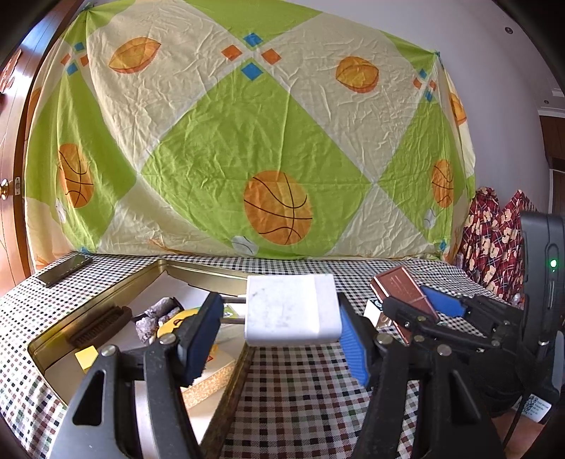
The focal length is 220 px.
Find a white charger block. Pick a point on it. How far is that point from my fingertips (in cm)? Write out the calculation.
Where the fingertips would meet: at (275, 297), depth ≈ 13.1 cm
White charger block: at (289, 309), depth ≈ 10.1 cm
Ahead = object depth - fingertip depth = 10.1 - 13.1 = -3.0 cm
Right of the fingertips ≈ 0.7 cm
Down from the fingertips ≈ -0.2 cm
Straight-line distance = √(ahead² + right² + down²) = √((-3.0)² + 0.7² + (-0.2)²) = 3.1 cm
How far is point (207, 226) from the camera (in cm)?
45.4
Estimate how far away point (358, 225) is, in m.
0.506
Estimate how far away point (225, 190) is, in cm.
42.4
